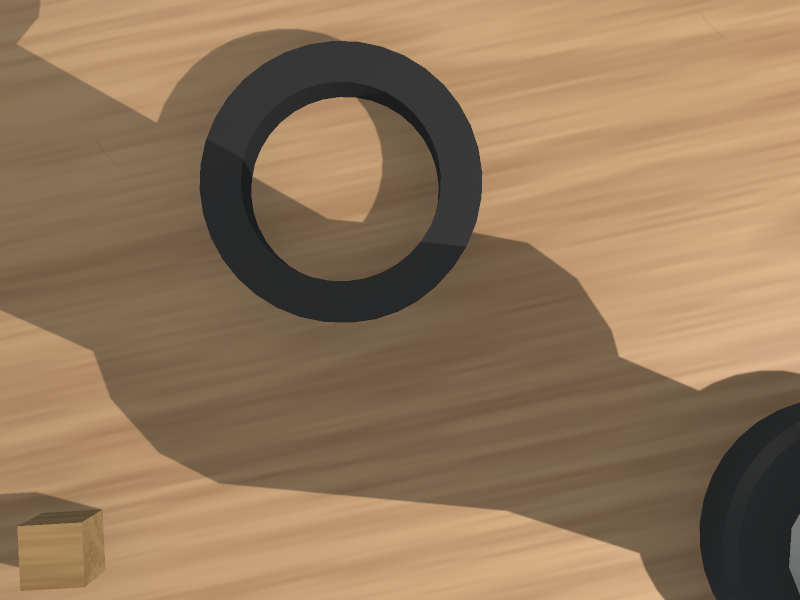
Relative to the camera, the block located at x=61, y=550 sits at a depth of thirty-five centimetres.
Relative to the camera, the spot at x=463, y=466 sits at a depth of thirty-seven centimetres.
Relative to the camera, the spot at x=223, y=47 sits at a depth of thirty-eight centimetres.
Relative to the camera, the spot at x=379, y=448 sits at a depth of thirty-seven centimetres.
Relative to the camera, the spot at x=471, y=189 sits at a depth of thirty-five centimetres.
Relative to the camera, the spot at x=442, y=239 sits at a depth of thirty-five centimetres.
The spot at x=731, y=567 appears at a camera distance of thirty-four centimetres.
